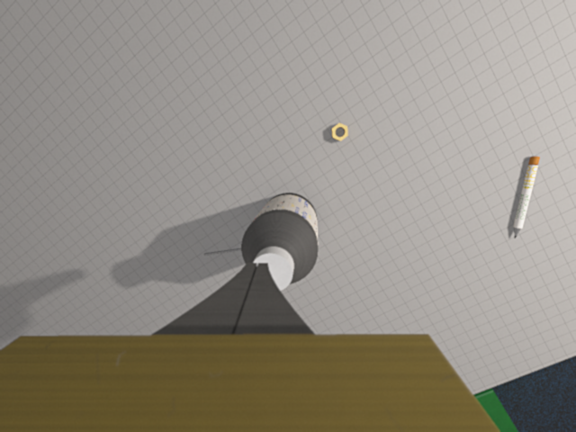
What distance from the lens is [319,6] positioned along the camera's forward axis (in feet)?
0.88

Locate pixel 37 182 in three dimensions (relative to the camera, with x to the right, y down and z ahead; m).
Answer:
(-0.319, -0.043, 0.347)

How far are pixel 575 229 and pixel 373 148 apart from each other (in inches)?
9.42

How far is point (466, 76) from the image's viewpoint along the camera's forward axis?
0.27 m

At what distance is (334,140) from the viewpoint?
0.30 m

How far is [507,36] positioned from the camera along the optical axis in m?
0.26

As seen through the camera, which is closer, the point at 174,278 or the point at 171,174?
the point at 171,174

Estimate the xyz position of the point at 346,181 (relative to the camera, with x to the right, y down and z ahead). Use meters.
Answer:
(0.066, -0.039, 0.309)

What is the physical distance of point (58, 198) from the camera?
0.35m

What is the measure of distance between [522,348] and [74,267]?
0.60 metres

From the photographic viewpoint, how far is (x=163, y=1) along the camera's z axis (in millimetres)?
280

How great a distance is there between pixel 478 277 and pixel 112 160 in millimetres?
461

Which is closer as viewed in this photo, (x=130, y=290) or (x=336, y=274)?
(x=336, y=274)

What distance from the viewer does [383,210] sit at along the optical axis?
314 mm

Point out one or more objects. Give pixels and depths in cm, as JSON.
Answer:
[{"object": "bottle", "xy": [283, 238], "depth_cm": 21.0}, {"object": "nut", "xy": [345, 130], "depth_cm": 28.7}, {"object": "pen", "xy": [526, 194], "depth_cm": 28.8}]

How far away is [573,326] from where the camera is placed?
32.8cm

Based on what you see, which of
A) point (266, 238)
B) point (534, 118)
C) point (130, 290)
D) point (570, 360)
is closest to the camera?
point (266, 238)

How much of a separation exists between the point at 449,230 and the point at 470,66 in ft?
0.56
